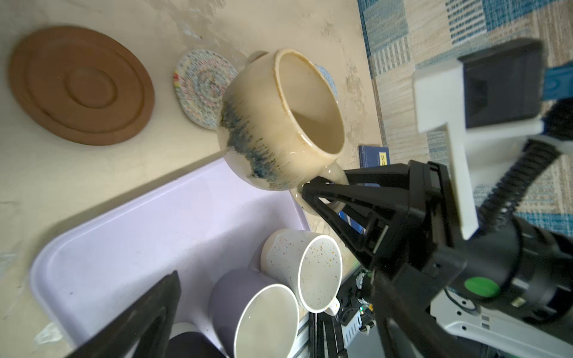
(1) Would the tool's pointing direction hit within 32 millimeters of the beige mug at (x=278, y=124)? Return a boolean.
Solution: False
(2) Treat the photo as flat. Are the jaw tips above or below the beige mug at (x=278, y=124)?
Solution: Below
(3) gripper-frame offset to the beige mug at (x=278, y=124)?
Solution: Right: 1 millimeter, then up: 57 millimeters, then forward: 65 millimeters
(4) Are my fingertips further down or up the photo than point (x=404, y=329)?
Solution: Up
